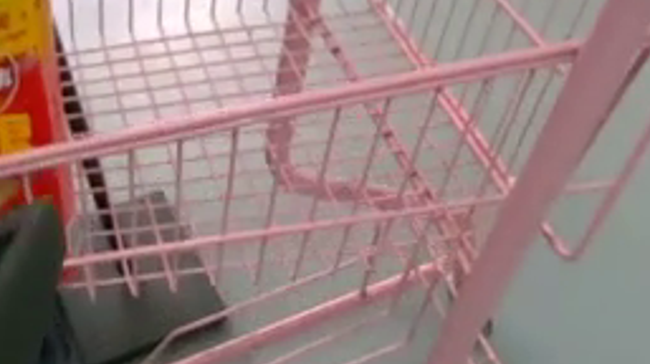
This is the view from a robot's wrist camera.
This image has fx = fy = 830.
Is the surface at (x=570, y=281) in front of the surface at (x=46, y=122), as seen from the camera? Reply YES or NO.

NO.

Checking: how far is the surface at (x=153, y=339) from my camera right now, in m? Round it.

About 1.16m.

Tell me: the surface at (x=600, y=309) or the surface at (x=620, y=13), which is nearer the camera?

The surface at (x=620, y=13).

